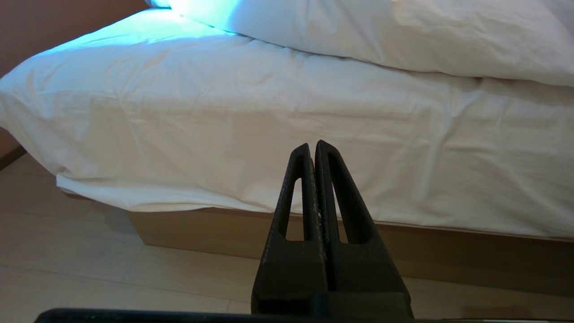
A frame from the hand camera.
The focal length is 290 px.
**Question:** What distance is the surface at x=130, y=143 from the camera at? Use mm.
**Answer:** 584

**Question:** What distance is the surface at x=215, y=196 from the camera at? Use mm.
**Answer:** 604

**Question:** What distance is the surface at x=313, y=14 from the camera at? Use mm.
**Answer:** 496

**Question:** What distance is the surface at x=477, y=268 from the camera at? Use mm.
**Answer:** 712

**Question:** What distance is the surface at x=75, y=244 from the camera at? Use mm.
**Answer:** 1014

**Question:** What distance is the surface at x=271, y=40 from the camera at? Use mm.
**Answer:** 606

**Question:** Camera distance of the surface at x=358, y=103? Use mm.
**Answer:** 458

